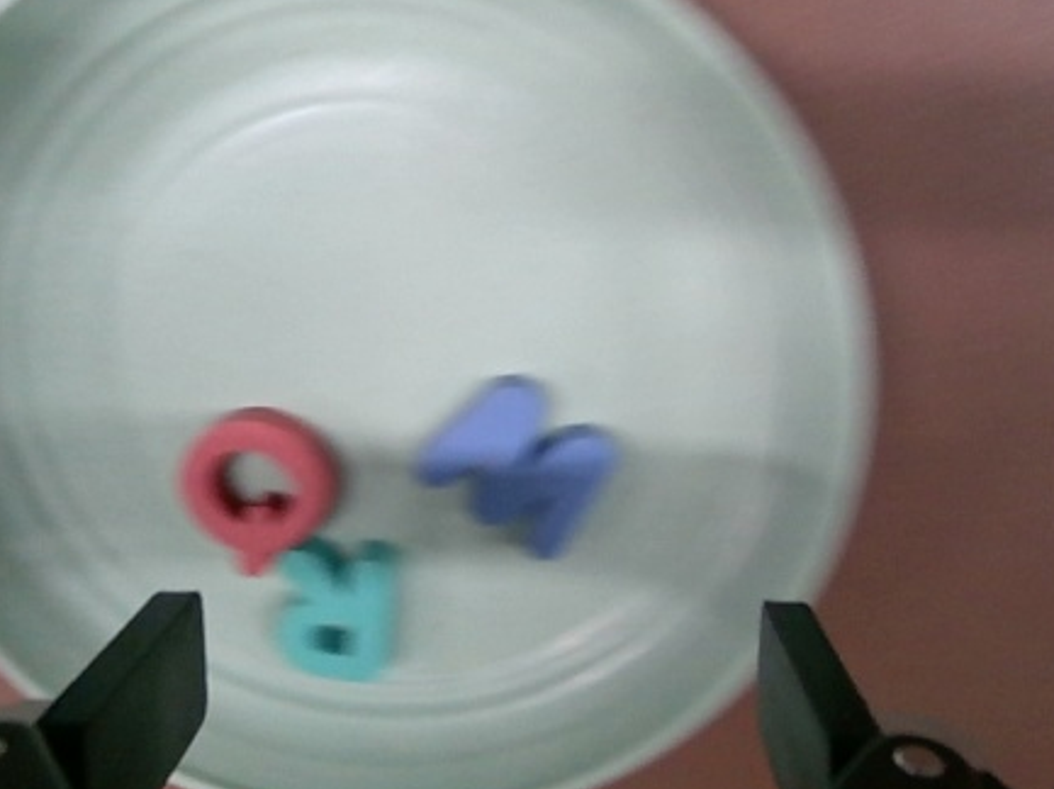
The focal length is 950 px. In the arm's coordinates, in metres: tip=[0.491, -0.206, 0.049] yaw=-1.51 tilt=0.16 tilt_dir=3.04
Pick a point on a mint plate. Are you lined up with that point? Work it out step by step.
Mint plate: pixel (368, 62)
Going straight down, the gripper lands at: (501, 526)
Offset right in the image ≈ -0.024 m
Offset up in the image ≈ 0.099 m
Image right, in the arm's axes = (cos(yaw), sin(yaw)) = (cos(-1.51), sin(-1.51)) = (0.061, -0.998)
Image up, in the arm's axes = (-sin(yaw), cos(yaw)) = (0.998, 0.061)
Move = offset right × image right + offset up × image up = -0.024 × (0.061, -0.998) + 0.099 × (0.998, 0.061) = (0.097, 0.030) m
New position = tip + move = (0.491, -0.206) + (0.097, 0.030) = (0.588, -0.176) m
Distance to move = √(0.097² + 0.030²) = 0.102 m
Lined up (within 0.02 m)? 0.102 ≥ 0.02, so no
